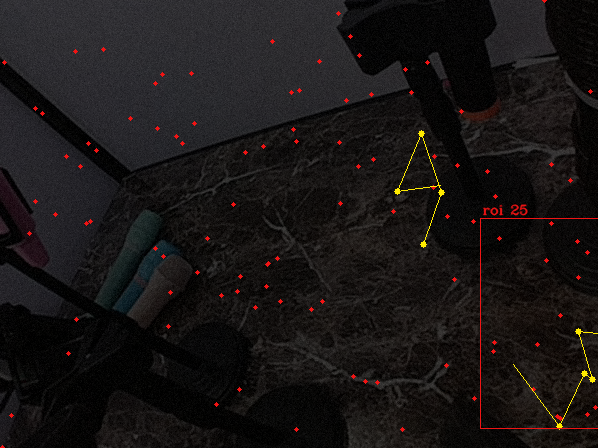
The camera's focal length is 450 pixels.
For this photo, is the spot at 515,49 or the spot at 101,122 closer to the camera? The spot at 515,49
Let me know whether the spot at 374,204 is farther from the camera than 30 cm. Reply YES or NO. YES
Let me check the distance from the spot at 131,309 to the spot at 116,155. 47.8 cm
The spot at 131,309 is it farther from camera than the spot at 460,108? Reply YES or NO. YES
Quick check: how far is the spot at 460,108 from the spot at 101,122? 75.4 cm
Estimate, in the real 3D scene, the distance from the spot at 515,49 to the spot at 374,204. 27.1 cm
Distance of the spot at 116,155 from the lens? 94.0 cm
